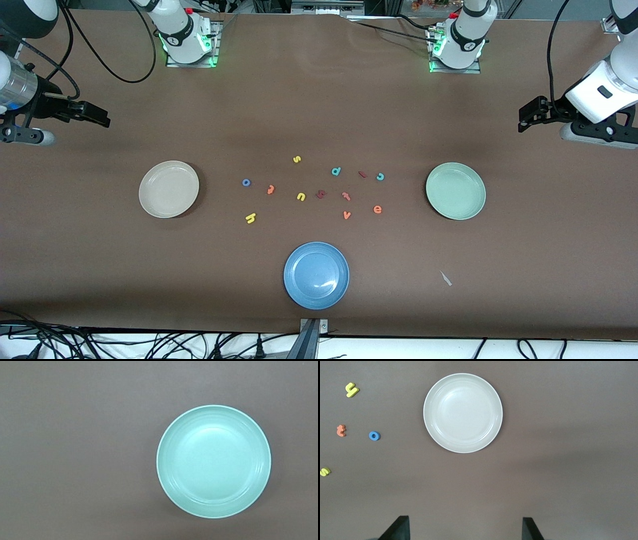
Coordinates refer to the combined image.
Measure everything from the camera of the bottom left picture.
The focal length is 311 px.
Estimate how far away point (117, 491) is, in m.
0.563
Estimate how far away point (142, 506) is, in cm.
56.7
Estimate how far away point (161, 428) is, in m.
0.550
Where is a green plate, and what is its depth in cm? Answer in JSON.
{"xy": [213, 460], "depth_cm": 55.4}
